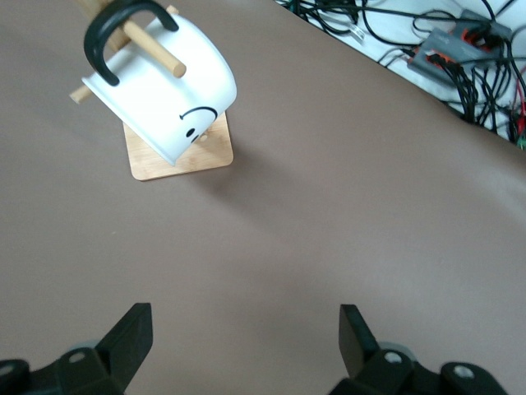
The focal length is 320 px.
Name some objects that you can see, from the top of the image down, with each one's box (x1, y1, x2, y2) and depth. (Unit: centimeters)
wooden mug rack: [70, 0, 233, 181], 50.8 cm
white mug: [82, 15, 237, 165], 23.3 cm

